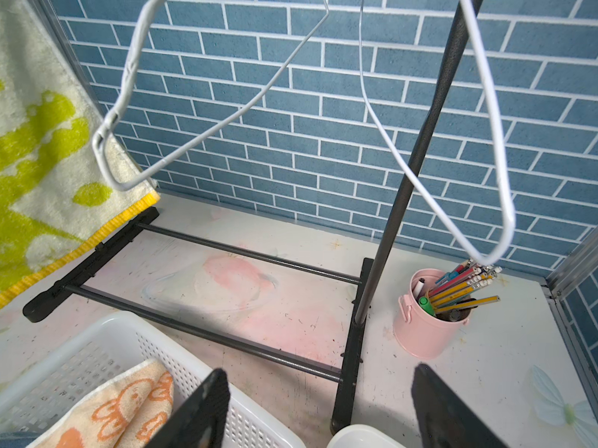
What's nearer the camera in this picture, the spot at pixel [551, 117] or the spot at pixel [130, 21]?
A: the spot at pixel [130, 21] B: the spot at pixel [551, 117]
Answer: B: the spot at pixel [551, 117]
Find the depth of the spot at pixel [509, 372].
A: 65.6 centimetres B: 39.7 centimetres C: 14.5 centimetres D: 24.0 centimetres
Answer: B: 39.7 centimetres
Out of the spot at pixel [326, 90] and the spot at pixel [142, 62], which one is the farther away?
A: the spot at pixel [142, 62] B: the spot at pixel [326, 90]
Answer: A: the spot at pixel [142, 62]
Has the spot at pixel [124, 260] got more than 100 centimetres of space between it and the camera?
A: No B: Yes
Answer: A: No
